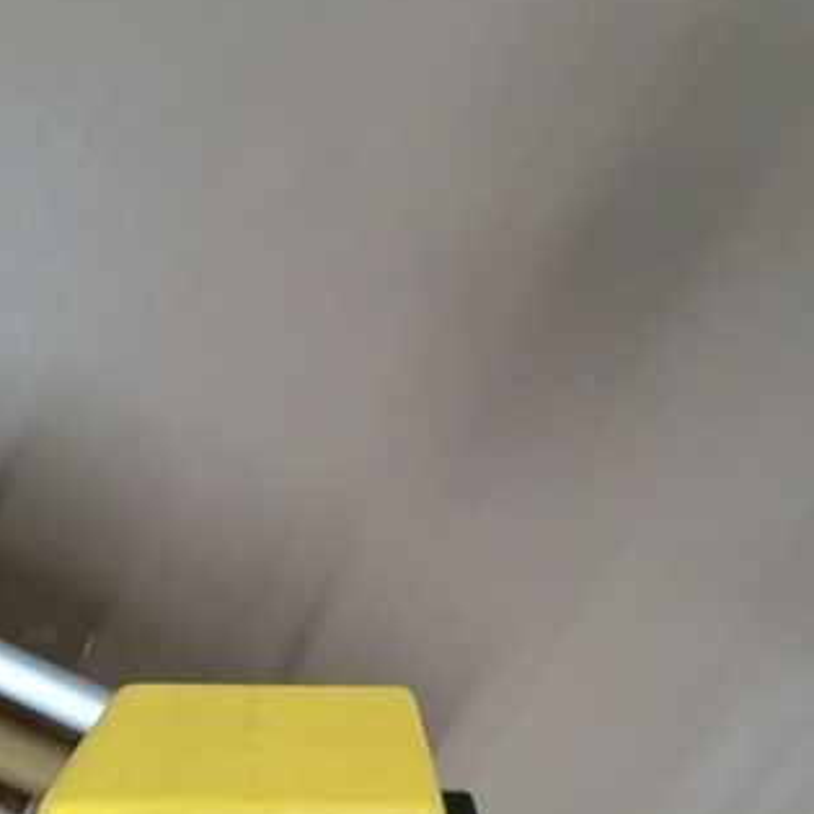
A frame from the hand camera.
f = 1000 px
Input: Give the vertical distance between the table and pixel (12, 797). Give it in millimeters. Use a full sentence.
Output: Measured up from the table, pixel (12, 797) is at 173 mm.
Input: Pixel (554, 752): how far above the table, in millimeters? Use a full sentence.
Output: Pixel (554, 752) is 0 mm above the table.
